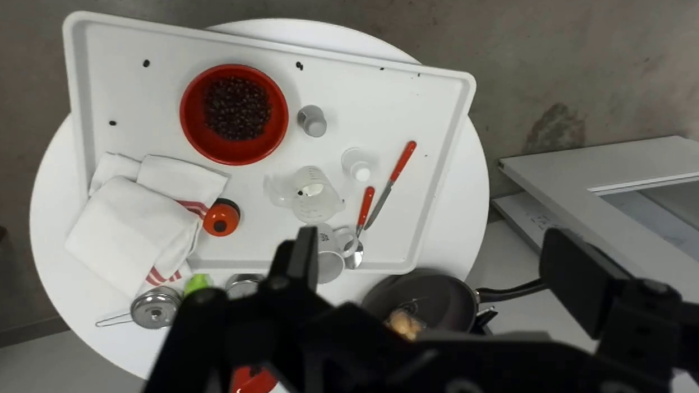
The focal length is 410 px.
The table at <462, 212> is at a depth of 35.6 inches.
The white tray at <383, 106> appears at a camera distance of 29.0 inches.
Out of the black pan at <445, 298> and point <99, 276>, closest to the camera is point <99, 276>.
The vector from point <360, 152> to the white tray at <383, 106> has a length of 3.8 inches.
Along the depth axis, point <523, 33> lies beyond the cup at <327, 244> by 29.3 inches.
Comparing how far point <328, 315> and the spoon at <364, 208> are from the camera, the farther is the spoon at <364, 208>.
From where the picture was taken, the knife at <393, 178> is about 31.8 inches away.
